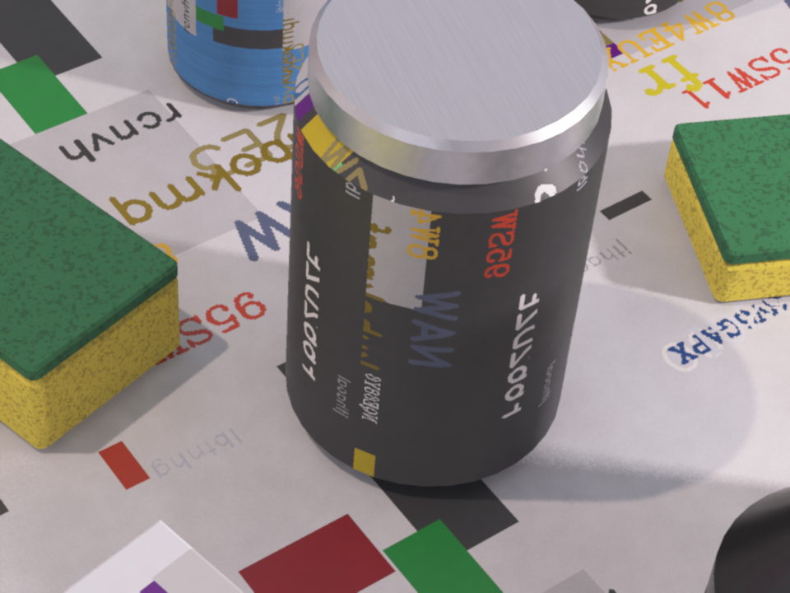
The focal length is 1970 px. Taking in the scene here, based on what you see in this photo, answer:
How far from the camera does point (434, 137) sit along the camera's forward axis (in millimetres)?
489

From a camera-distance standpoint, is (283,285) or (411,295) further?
(283,285)

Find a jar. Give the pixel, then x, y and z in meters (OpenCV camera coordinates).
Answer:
(440,228), at (0.012, -0.017, 0.504)

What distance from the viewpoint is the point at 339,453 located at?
58.4 centimetres

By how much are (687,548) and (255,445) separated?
0.436ft

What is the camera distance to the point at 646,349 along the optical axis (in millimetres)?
633

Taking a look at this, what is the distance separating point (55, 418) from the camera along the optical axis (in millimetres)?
583

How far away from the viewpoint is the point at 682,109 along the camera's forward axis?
2.342 feet

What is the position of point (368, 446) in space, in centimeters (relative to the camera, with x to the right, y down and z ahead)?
(-0.8, 4.4, 57.4)

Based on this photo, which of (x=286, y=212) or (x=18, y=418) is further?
(x=286, y=212)

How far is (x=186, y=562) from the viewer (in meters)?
0.338

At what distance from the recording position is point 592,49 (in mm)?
516

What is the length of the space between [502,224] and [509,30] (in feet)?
0.176

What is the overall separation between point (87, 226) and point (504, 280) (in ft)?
0.485

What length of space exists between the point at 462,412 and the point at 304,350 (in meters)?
0.050

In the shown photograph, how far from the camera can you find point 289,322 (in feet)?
1.906

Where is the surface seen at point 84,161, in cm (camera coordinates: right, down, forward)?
(-10.7, -4.7, 67.7)

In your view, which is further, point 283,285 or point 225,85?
point 225,85
